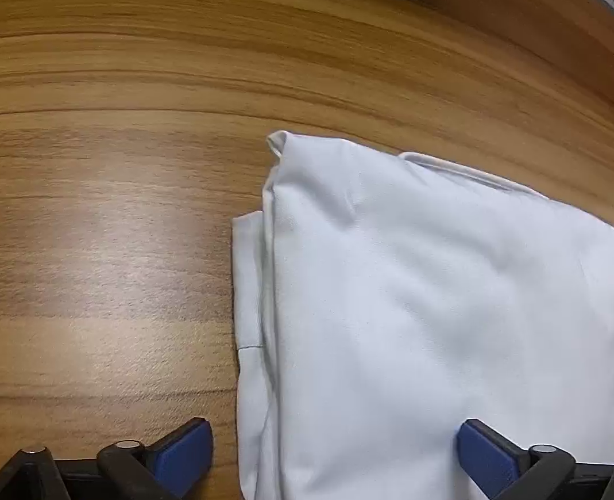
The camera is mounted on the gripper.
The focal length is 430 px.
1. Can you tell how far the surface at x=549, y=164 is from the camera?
0.312m
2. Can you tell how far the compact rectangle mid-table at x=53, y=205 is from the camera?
0.159m
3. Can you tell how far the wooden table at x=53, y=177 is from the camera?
0.165m
